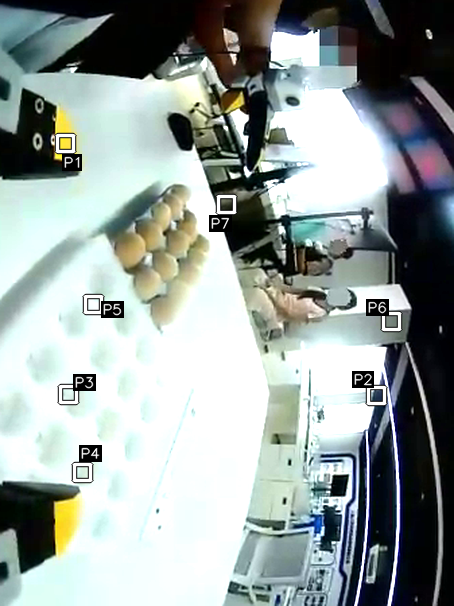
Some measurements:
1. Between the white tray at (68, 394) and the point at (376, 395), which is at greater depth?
point at (376, 395)
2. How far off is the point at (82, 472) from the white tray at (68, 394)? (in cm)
7.7
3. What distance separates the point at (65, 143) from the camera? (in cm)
8.2
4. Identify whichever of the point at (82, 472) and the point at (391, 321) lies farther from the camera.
point at (391, 321)
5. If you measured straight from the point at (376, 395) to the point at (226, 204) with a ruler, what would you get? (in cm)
554.4
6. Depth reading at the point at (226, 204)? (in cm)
253.3
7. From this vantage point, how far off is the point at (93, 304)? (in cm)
25.6
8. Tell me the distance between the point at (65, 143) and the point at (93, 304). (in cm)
19.8
